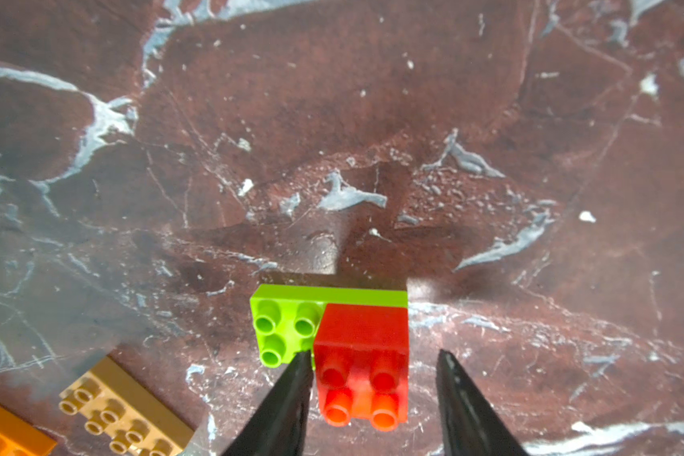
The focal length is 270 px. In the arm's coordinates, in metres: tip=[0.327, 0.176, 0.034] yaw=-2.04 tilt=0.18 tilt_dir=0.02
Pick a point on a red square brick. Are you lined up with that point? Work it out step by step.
Red square brick: pixel (363, 366)
Where the gripper would land: (374, 365)
Gap right in the picture: about -0.003 m
Gap up in the picture: about 0.004 m
Picture right, in the arm's axes = (cos(yaw), sin(yaw)) = (cos(-2.04), sin(-2.04)) = (-0.452, -0.892)
Picture up, in the arm's axes = (-sin(yaw), cos(yaw)) = (0.892, -0.452)
Move = gap right * picture right + gap up * picture up = -0.003 * (-0.452, -0.892) + 0.004 * (0.892, -0.452) = (0.005, 0.001) m
Target = tip + move = (0.327, 0.176) + (0.005, 0.001) = (0.332, 0.177) m
Distance to move = sqrt(0.005^2 + 0.001^2) = 0.005 m
Lined up (within 0.02 m)? 0.005 < 0.02, so yes
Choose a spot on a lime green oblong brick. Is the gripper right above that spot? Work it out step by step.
Lime green oblong brick: pixel (285, 320)
Where the gripper would land: (374, 365)
Gap right in the picture: about -0.036 m
Gap up in the picture: about 0.007 m
Picture right, in the arm's axes = (cos(yaw), sin(yaw)) = (cos(-2.04), sin(-2.04)) = (-0.452, -0.892)
Picture up, in the arm's axes = (-sin(yaw), cos(yaw)) = (0.892, -0.452)
Move = gap right * picture right + gap up * picture up = -0.036 * (-0.452, -0.892) + 0.007 * (0.892, -0.452) = (0.023, 0.029) m
Target = tip + move = (0.327, 0.176) + (0.023, 0.029) = (0.350, 0.205) m
Distance to move = sqrt(0.023^2 + 0.029^2) = 0.037 m
Lined up (within 0.02 m)? 0.037 >= 0.02, so no
